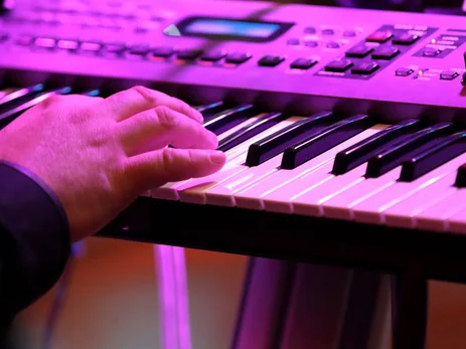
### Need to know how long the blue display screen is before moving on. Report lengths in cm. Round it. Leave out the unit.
8

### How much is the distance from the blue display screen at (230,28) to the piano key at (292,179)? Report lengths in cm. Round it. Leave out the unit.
29

